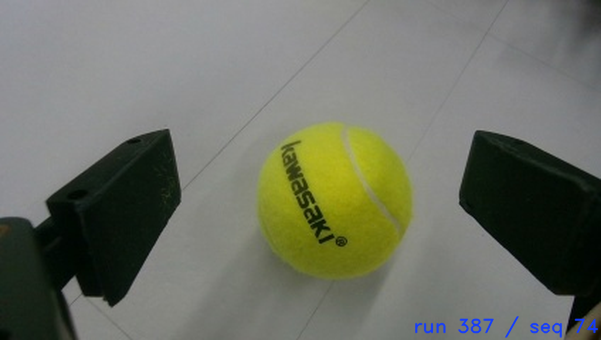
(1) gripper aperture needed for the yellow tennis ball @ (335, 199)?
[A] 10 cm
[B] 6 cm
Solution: [B] 6 cm
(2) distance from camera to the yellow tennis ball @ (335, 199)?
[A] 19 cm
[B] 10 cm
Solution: [B] 10 cm
